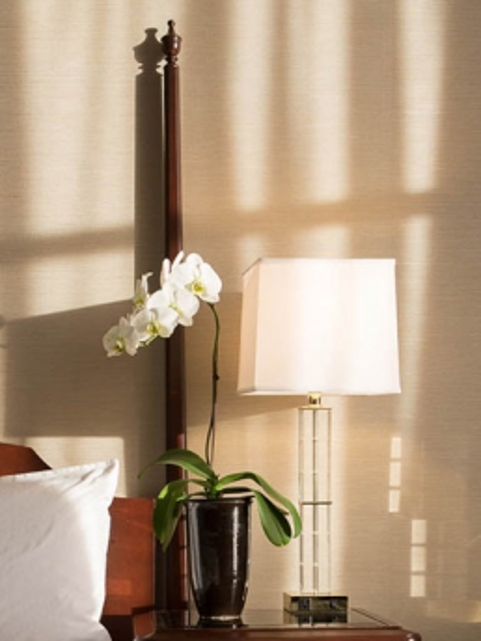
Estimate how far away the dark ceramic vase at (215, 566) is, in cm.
259.2
